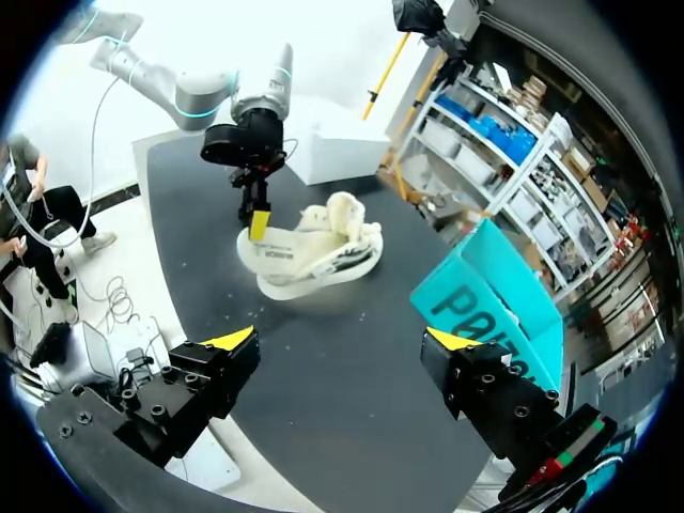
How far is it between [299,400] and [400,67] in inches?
95.85

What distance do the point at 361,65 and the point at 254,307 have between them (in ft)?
6.745

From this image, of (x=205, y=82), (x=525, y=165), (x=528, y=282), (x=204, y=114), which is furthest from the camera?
(x=525, y=165)

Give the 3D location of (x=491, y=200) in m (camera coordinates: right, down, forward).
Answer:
(1.439, -0.519, 1.822)

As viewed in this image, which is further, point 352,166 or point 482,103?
point 482,103

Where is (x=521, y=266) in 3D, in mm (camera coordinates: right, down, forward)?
(484, 36, 476)

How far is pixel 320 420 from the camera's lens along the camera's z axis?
0.250 m

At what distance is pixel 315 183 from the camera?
58.7cm

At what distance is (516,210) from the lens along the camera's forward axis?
163.9 cm

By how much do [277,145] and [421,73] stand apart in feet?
7.763

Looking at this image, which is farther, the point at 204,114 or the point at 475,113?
the point at 475,113

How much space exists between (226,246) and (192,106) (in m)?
0.257

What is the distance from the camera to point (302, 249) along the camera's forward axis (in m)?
0.337

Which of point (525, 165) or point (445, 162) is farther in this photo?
point (445, 162)

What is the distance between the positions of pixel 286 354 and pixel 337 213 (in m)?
0.240

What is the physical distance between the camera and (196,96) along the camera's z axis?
0.228 m

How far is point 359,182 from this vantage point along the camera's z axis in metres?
0.674

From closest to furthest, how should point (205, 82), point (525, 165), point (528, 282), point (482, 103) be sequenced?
1. point (205, 82)
2. point (528, 282)
3. point (525, 165)
4. point (482, 103)

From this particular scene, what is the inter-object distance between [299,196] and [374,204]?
0.215 m

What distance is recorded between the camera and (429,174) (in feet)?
7.749

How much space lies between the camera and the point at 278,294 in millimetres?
340

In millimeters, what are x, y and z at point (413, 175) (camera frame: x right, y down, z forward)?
(826, -923, 2486)

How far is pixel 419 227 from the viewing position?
638 mm
